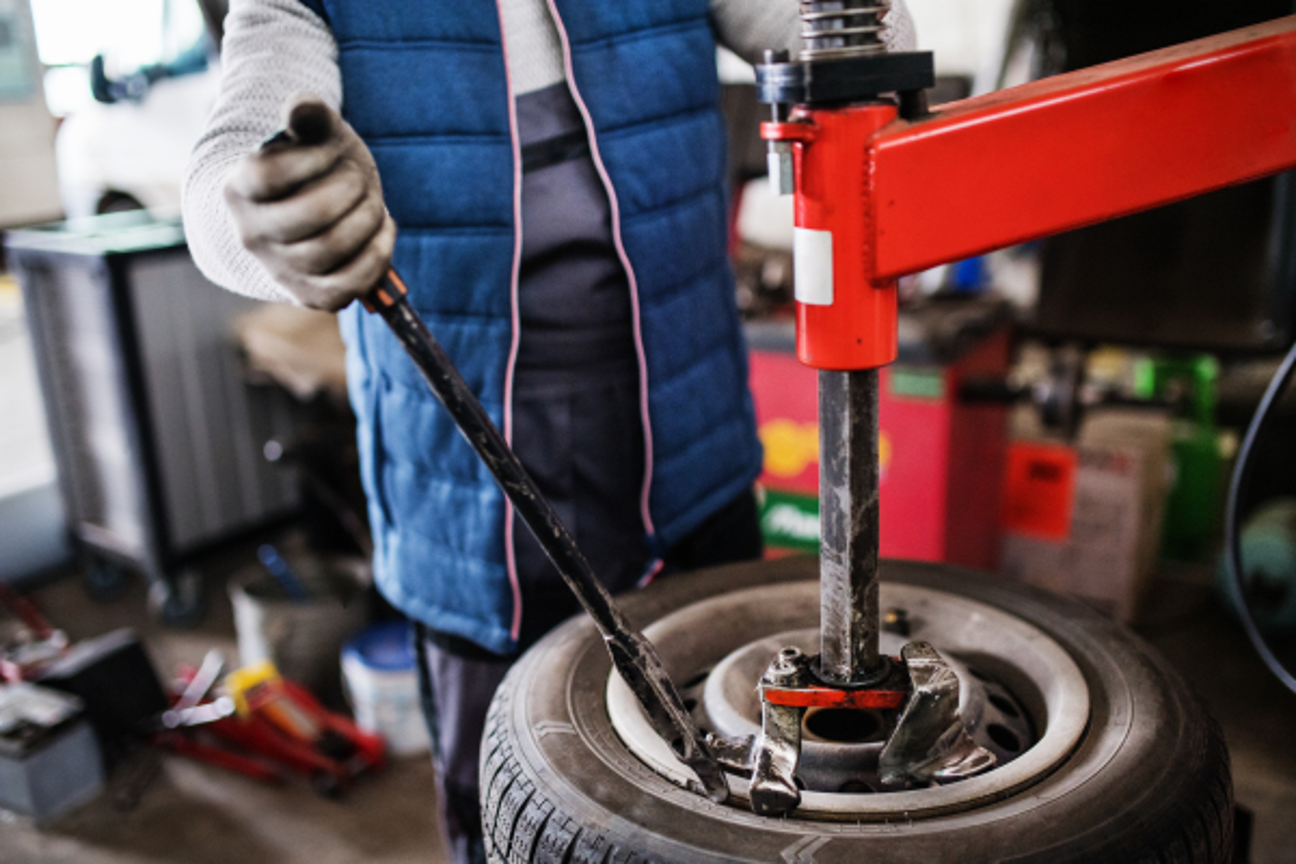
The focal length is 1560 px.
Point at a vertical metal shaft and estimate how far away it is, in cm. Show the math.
Pixel: (847, 523)
Opposite edges: (847, 372), (847, 681)
Apparent size = 681 - 372 = 309 px
Physical size ~ 21.8 cm
Depth = focal length * physical size / apparent size = 1560 * 21.8 / 309 = 110.1 cm
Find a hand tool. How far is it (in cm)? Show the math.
Pixel: (534, 506)
Opposite edges: (281, 130), (722, 798)
Apparent size = sqrt((722 - 281)**2 + (798 - 130)**2) = 800 px
Physical size ~ 54.7 cm
Depth = focal length * physical size / apparent size = 1560 * 54.7 / 800 = 106.7 cm
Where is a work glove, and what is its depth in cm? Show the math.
Pixel: (314, 208)
Opposite edges: (290, 102), (340, 307)
Apparent size = sqrt((340 - 290)**2 + (307 - 102)**2) = 211 px
Physical size ~ 13.6 cm
Depth = focal length * physical size / apparent size = 1560 * 13.6 / 211 = 100.5 cm
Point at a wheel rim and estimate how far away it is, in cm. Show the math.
Pixel: (798, 621)
Opposite edges: (612, 677), (1087, 707)
Apparent size = sqrt((1087 - 612)**2 + (707 - 677)**2) = 476 px
Physical size ~ 39.1 cm
Depth = focal length * physical size / apparent size = 1560 * 39.1 / 476 = 128.1 cm
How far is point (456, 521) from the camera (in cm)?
153.1
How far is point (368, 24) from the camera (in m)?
1.395
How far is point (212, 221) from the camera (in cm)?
125.4
